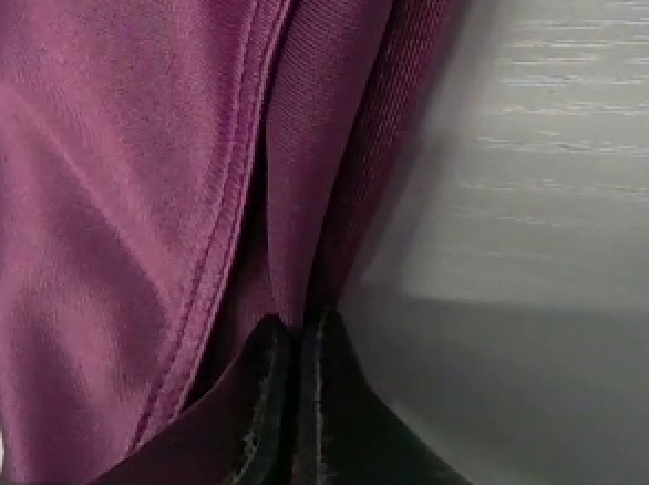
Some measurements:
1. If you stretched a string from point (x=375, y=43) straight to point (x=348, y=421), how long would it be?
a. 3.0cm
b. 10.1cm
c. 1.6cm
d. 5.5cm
d
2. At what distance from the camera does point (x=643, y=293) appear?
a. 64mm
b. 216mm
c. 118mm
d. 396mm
c
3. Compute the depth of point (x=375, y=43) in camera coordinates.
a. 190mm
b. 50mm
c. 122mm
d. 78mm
c
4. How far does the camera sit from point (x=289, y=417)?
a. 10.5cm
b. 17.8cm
a
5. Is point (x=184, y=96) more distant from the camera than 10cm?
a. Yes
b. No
a
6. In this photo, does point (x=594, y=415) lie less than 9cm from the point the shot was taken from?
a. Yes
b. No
b
